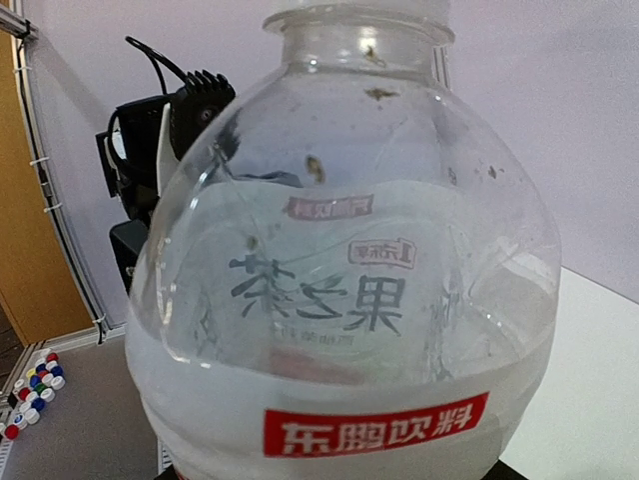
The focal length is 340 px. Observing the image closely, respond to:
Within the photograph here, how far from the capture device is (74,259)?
0.68 meters

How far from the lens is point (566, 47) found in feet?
1.49

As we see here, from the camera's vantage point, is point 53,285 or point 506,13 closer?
point 506,13

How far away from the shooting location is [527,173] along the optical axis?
671 mm

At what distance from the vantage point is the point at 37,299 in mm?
1273

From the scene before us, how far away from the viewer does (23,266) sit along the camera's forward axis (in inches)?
47.50

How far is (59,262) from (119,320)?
0.81 m

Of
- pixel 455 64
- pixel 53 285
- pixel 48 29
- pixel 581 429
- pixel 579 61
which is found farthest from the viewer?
pixel 53 285

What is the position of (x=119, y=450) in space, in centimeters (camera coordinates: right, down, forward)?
(-30.3, 32.9, 41.2)

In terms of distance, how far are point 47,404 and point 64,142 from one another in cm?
57.1

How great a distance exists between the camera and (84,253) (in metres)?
0.70

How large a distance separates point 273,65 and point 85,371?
79.7cm

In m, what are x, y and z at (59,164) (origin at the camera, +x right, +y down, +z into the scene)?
(-0.577, -0.174, 0.626)

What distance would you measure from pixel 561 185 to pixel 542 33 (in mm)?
319

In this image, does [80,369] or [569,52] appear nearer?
[569,52]

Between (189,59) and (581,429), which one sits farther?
(189,59)

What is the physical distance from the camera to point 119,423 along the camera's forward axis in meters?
0.47

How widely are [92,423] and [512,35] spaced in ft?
3.69

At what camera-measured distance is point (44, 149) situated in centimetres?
60.3

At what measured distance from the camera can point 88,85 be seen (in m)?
0.59

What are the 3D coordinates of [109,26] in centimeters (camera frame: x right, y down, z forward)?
(-44.5, -46.9, 56.1)

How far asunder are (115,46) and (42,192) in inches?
14.32

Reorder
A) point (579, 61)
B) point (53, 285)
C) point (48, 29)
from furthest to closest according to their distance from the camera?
1. point (53, 285)
2. point (48, 29)
3. point (579, 61)
